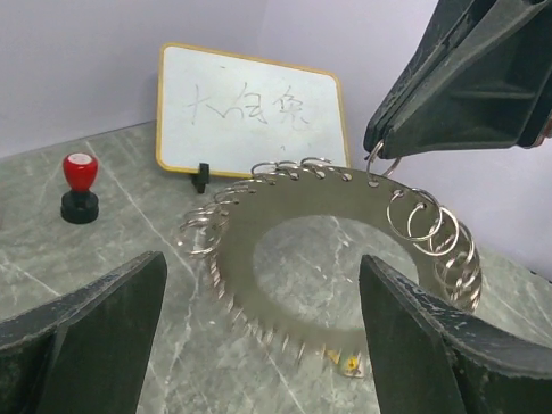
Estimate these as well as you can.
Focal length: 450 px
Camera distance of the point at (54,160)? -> 59.7 cm
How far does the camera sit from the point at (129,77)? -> 70.0 cm
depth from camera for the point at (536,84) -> 19.0 cm
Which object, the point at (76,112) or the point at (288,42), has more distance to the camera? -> the point at (288,42)
